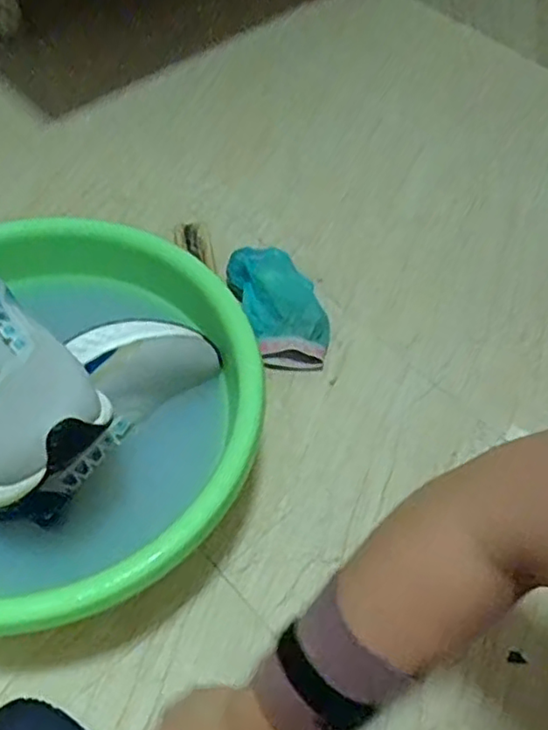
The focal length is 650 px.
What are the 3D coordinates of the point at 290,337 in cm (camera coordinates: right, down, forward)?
(1.7, -2.8, 66.8)

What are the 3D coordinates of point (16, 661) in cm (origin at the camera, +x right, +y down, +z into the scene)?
(-20.8, 23.9, 50.9)

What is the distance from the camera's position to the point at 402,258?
916 millimetres

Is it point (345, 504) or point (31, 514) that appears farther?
point (345, 504)

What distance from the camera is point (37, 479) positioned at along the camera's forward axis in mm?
390

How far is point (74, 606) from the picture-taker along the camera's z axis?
16.76 inches

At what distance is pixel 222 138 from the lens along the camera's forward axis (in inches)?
40.57

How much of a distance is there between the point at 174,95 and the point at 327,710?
0.894m

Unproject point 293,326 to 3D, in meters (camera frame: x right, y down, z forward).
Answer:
(0.019, -0.040, 0.671)

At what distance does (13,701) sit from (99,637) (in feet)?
0.254

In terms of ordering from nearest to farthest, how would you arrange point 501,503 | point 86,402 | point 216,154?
1. point 501,503
2. point 86,402
3. point 216,154

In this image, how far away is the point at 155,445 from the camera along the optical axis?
55.5 cm

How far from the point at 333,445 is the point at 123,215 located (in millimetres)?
414

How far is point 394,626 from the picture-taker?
0.363m

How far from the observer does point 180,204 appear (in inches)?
30.29

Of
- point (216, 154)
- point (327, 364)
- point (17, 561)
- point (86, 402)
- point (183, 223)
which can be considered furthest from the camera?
point (216, 154)

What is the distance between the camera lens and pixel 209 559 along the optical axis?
0.564 metres

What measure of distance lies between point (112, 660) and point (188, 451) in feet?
0.592

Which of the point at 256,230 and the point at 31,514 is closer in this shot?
the point at 31,514

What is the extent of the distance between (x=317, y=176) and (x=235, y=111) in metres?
0.159

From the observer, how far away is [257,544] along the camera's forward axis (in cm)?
57.7

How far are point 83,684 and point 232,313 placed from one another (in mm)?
328
